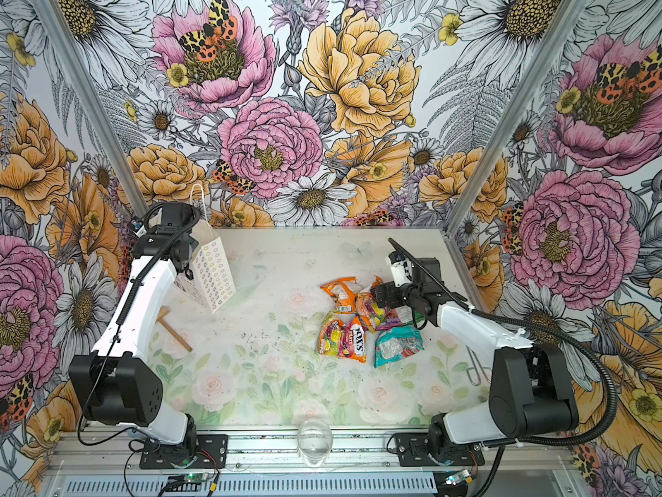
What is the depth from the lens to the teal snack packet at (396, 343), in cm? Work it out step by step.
True span ≈ 9.2 cm
Edges: (391, 327), (401, 359)
Apparent span = √((401 - 391)² + (359 - 327)²) = 34 px
Focal length ≈ 310 px
Distance = focal length · true span / apparent span = 310 · 9.2 / 34 = 83.9 cm
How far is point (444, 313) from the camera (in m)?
0.629
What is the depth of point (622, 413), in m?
0.639
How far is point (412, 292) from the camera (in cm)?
77.3
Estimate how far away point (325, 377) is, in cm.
87.3
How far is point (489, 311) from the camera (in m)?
1.052
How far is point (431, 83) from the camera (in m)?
0.876
